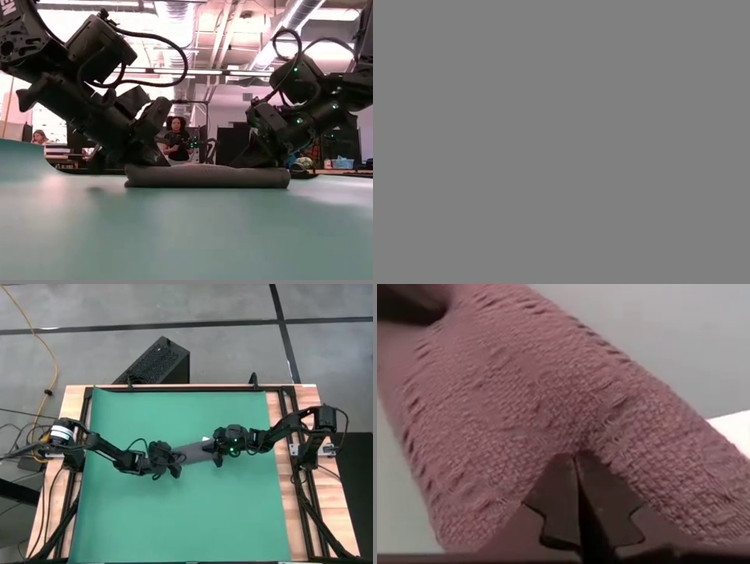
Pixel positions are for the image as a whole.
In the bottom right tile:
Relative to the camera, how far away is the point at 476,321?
15.5 cm

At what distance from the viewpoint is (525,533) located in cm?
6.4

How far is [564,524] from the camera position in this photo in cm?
6.8

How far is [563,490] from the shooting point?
83 mm

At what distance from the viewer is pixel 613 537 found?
0.064 metres

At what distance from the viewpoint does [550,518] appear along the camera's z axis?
70 millimetres

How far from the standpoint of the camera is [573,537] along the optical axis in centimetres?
6.4

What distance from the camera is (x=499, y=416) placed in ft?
0.439
